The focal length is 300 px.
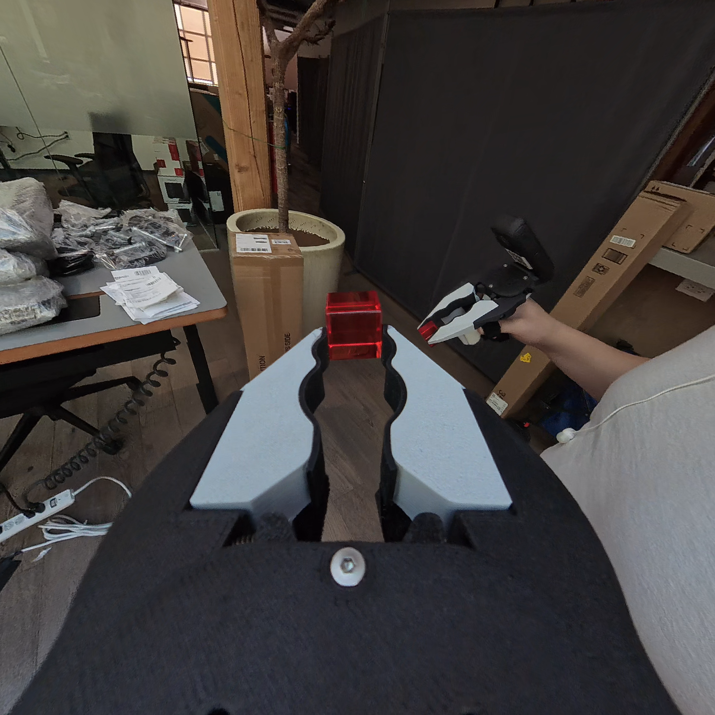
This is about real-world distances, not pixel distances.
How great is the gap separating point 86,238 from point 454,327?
104.9 cm

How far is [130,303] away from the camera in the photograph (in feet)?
2.328

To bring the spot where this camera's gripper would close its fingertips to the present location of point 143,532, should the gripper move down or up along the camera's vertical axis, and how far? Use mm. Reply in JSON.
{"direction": "down", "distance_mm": 49}

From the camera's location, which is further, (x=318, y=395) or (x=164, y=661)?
(x=318, y=395)

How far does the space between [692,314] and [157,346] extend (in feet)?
6.979

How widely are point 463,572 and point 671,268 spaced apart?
171.6 centimetres

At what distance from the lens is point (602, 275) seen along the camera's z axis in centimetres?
123.0

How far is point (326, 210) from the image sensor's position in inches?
147.61

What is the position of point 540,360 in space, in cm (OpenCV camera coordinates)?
(88.9, 1.5, 145.8)

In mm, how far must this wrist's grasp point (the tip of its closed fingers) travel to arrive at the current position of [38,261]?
954

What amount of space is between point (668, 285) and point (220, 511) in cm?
201.8

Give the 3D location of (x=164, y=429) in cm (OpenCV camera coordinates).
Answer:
(-95.8, 35.6, 148.9)

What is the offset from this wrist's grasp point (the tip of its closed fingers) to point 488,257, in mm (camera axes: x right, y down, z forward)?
(790, -588, 1663)

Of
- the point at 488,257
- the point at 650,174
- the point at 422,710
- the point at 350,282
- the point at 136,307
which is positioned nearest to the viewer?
the point at 422,710

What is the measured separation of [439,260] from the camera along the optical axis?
6.942 ft

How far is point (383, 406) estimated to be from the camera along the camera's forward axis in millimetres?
1782

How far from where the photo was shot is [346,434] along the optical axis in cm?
160.4

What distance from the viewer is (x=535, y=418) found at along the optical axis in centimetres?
162.8

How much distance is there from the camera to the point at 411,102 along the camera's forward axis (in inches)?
75.78

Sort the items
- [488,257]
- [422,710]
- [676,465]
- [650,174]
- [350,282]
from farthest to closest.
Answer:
[350,282] > [488,257] > [650,174] > [676,465] > [422,710]

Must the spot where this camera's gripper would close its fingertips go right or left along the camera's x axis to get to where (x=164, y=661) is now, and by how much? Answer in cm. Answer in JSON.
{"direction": "left", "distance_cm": 2.6}

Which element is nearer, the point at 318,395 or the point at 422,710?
the point at 422,710

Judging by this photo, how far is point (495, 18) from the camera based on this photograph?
56.34 inches

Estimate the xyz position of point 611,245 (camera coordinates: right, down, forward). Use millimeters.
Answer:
(1012, -445, 1196)

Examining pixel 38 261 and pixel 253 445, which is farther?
pixel 38 261

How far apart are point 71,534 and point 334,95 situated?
13.266 ft

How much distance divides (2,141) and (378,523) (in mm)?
5525
